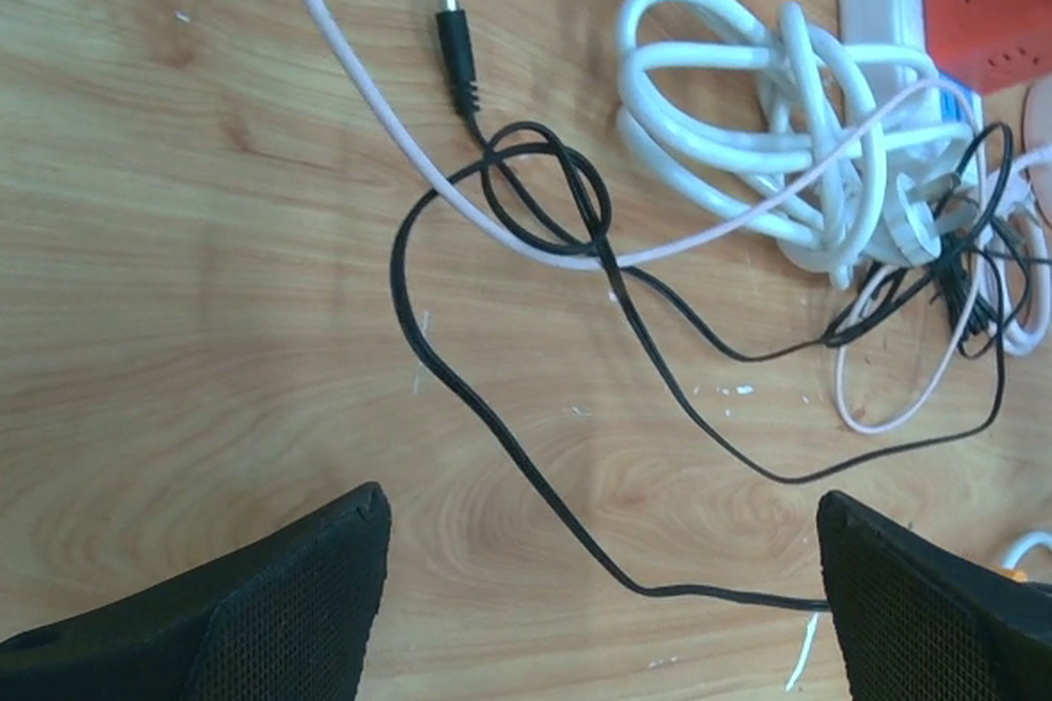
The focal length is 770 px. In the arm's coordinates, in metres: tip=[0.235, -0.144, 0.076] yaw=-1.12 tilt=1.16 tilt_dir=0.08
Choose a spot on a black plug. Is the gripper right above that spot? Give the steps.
Black plug: at (453, 36)
Where the gripper would land: (427, 506)
Offset right in the image ~ -0.008 m (measured in the arm's xy plane; from this camera angle, the point appears right of the landing spot)
Offset up in the image ~ 0.123 m
Image right, in the arm's axes = (cos(yaw), sin(yaw)) = (cos(-1.12), sin(-1.12)) = (0.436, -0.900)
Image up, in the arm's axes = (-sin(yaw), cos(yaw)) = (0.900, 0.436)
Move = offset right * image right + offset up * image up = -0.008 * (0.436, -0.900) + 0.123 * (0.900, 0.436) = (0.107, 0.061) m
Target = tip + move = (0.235, -0.144) + (0.107, 0.061) = (0.342, -0.083) m
Length of the move = sqrt(0.107**2 + 0.061**2) = 0.123 m
Lined up (within 0.02 m)? 0.123 >= 0.02, so no
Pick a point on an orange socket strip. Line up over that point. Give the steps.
Orange socket strip: at (1011, 22)
Where the gripper would land: (427, 506)
Offset right in the image ~ 0.208 m
Offset up in the image ~ 0.200 m
Image right, in the arm's axes = (cos(yaw), sin(yaw)) = (cos(-1.12), sin(-1.12)) = (0.436, -0.900)
Image up, in the arm's axes = (-sin(yaw), cos(yaw)) = (0.900, 0.436)
Move = offset right * image right + offset up * image up = 0.208 * (0.436, -0.900) + 0.200 * (0.900, 0.436) = (0.271, -0.100) m
Target = tip + move = (0.235, -0.144) + (0.271, -0.100) = (0.506, -0.244) m
Length of the move = sqrt(0.271**2 + (-0.100)**2) = 0.289 m
Lined up before the move (within 0.02 m)? 0.289 >= 0.02, so no
